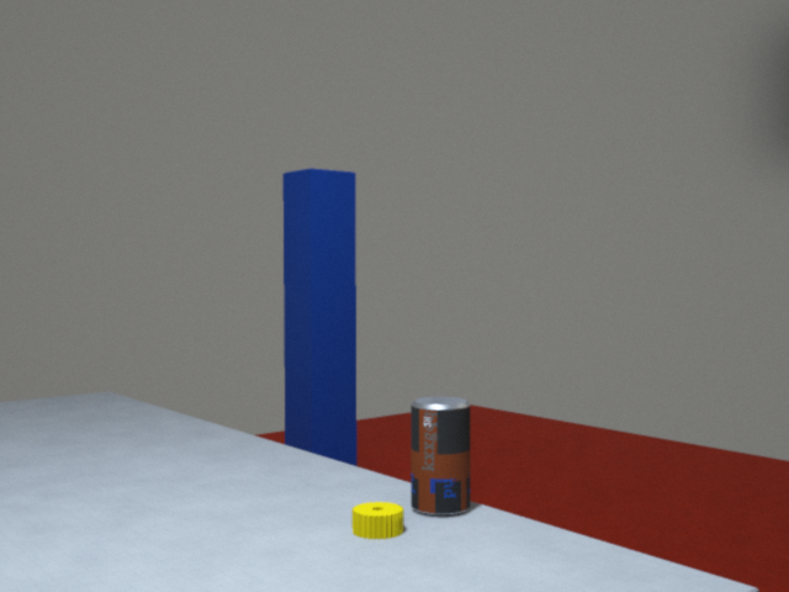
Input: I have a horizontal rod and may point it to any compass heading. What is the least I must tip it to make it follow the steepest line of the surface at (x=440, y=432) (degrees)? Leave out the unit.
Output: 90
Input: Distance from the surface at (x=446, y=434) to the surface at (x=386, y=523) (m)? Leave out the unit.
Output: 0.120
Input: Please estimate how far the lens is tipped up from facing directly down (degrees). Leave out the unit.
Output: 88
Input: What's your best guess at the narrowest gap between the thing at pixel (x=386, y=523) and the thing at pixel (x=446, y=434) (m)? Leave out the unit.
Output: 0.044
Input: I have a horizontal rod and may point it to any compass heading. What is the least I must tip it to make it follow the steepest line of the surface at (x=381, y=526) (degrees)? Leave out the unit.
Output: 89
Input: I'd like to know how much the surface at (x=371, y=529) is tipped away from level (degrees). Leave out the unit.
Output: 89
